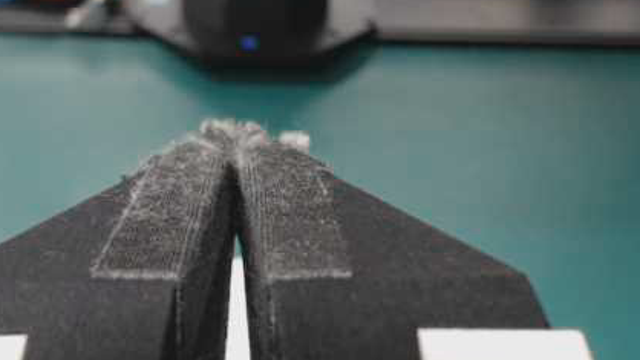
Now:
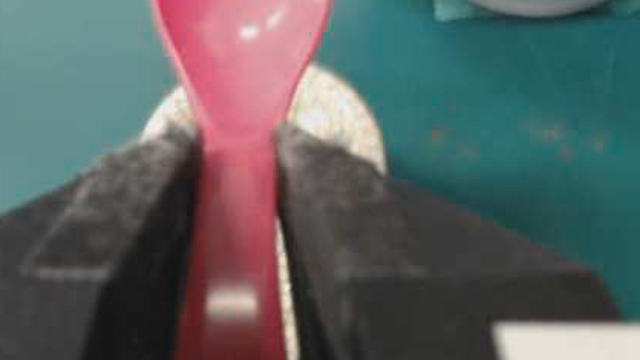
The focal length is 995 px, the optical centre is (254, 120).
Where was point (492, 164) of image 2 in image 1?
out of view
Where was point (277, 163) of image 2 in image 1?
moved
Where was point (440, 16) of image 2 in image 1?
out of view
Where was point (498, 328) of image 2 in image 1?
on the gripper
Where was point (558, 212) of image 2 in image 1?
out of view
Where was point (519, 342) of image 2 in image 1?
on the gripper
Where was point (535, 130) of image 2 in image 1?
out of view
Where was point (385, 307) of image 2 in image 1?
on the gripper
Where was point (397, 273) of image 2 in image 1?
on the gripper
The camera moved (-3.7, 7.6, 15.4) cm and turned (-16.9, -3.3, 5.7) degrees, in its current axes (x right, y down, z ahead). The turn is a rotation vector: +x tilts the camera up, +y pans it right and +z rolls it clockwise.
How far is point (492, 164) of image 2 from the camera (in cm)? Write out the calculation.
In image 1: out of view, so can't triangulate
Estimated depth ≈ 27.4 cm
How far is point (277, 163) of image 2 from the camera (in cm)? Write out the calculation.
In image 1: it moved, so can't triangulate
Estimated depth ≈ 14.5 cm
